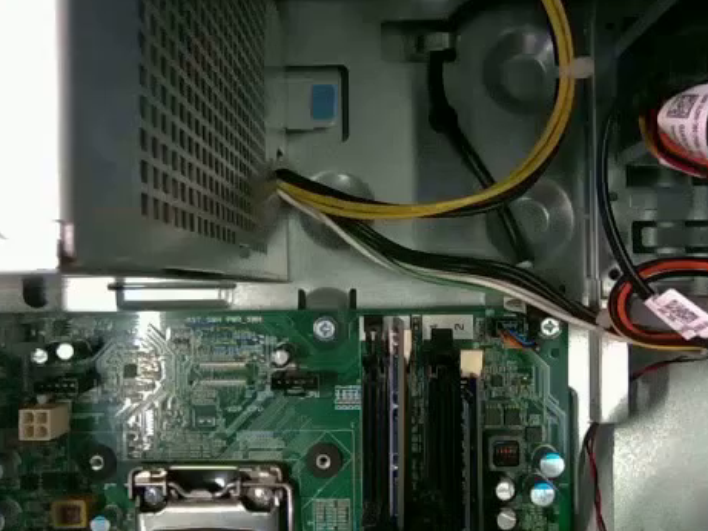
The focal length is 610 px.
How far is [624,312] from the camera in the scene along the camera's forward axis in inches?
6.79

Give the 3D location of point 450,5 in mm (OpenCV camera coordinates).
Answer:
(33, -89, 211)

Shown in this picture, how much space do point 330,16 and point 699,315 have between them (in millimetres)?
155

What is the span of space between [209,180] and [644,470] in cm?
18.0

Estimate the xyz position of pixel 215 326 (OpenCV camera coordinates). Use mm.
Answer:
(-45, 20, 200)

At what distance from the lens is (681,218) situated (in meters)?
0.200

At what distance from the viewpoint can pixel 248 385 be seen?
7.80 inches

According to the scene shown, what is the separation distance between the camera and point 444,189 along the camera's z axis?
0.208m

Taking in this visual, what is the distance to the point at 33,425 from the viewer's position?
0.625 feet

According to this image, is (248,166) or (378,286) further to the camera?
(378,286)

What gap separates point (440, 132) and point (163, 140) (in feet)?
0.451

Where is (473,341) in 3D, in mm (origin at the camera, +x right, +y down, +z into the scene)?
(39, 25, 196)

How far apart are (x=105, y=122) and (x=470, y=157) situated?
15.7cm

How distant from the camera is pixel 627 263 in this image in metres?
0.141

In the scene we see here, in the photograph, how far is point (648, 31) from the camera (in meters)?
0.183

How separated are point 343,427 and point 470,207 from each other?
0.081 m

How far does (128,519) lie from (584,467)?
15.2 centimetres

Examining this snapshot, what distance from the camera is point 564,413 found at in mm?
195

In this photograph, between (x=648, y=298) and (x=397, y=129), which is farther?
(x=397, y=129)

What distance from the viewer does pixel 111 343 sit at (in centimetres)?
20.1

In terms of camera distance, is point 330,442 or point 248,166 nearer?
point 248,166
